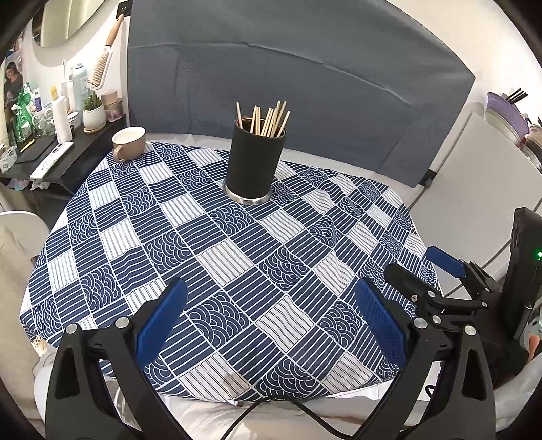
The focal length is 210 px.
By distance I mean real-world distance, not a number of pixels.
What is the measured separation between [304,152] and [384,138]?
0.984 feet

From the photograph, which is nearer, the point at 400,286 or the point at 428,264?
the point at 400,286

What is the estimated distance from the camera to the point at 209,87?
0.493 meters

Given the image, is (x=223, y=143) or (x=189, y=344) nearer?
(x=189, y=344)

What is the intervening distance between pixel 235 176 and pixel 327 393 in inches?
17.36

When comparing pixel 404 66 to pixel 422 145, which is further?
pixel 422 145

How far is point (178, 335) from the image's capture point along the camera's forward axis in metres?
0.250

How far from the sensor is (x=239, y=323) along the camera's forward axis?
0.288 metres

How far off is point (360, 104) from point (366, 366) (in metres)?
0.677

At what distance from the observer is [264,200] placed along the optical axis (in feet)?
1.566

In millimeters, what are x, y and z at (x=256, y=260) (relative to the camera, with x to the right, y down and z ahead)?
(-24, 72, 372)

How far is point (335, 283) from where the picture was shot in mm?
376

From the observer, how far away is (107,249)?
298mm

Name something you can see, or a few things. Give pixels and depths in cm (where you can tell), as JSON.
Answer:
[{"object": "black cylindrical holder", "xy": [253, 161], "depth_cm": 39.0}, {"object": "dark side shelf", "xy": [44, 152]}, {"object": "grey upholstered panel", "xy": [305, 88], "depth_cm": 50.5}, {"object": "beige mug", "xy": [129, 143], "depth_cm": 41.6}, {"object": "white cabinet", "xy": [481, 190]}]

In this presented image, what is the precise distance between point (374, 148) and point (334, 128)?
178 mm

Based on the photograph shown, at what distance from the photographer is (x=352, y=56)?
417mm

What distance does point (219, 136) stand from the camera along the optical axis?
62.0 centimetres

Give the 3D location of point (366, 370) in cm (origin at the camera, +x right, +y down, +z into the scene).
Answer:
(16.5, 25.9, 26.3)
